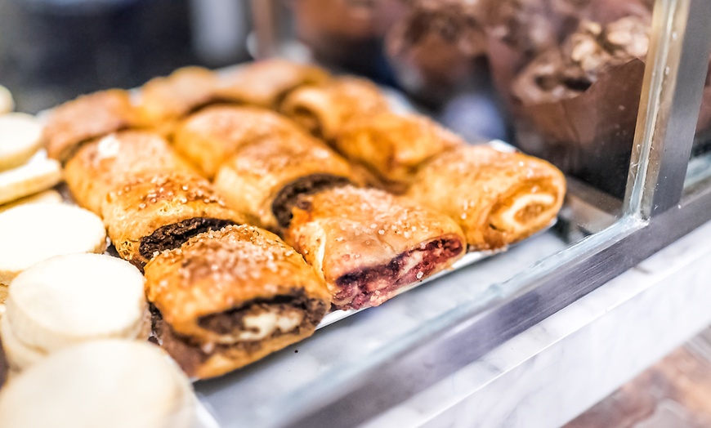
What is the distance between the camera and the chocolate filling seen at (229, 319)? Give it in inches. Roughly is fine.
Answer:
Maybe 14in.
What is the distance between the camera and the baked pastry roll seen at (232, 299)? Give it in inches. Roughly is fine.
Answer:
Maybe 14in.
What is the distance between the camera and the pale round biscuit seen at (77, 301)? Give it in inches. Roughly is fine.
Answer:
Maybe 14in.
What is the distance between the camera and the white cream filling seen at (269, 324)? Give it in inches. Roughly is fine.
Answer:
Maybe 14in.
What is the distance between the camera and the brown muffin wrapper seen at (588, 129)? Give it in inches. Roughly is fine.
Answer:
Maybe 17in.
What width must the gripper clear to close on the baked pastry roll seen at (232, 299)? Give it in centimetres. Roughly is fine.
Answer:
6cm or so.
